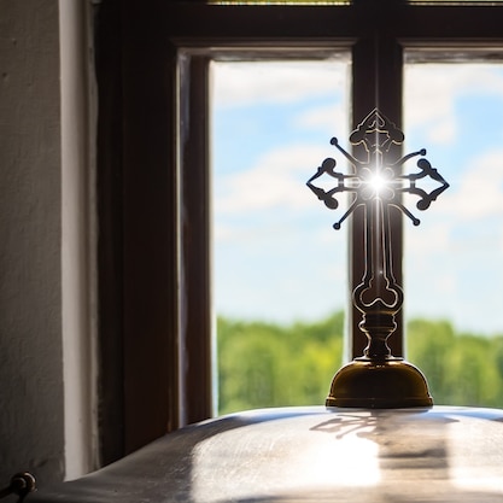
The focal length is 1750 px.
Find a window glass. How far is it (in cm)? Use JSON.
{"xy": [276, 232], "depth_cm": 399.2}
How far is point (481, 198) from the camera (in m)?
3.979
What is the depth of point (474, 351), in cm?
400.2
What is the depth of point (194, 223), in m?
3.936
